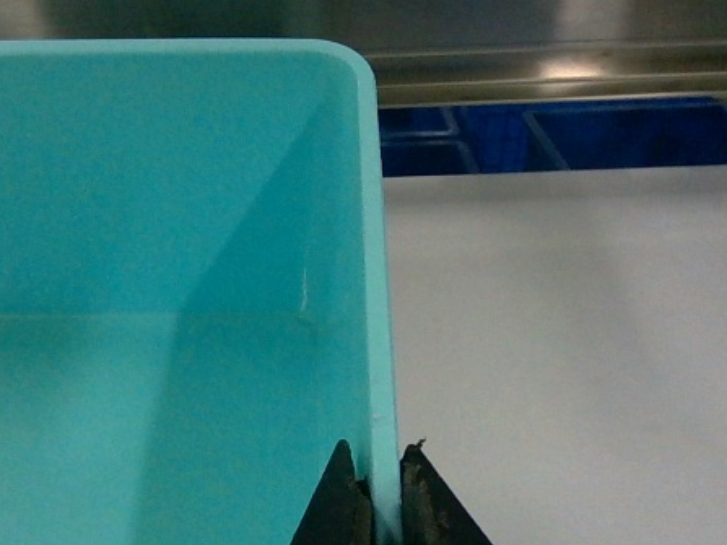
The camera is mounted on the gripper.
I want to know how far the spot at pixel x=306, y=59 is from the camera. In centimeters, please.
14.9 cm
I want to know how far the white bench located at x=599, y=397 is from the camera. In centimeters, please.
35.0 cm
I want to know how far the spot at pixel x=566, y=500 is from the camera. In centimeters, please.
30.4 cm
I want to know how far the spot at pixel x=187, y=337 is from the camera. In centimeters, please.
20.9 cm
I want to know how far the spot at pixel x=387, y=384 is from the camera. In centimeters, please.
9.8 cm
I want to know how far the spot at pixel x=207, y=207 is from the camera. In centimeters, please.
18.1 cm
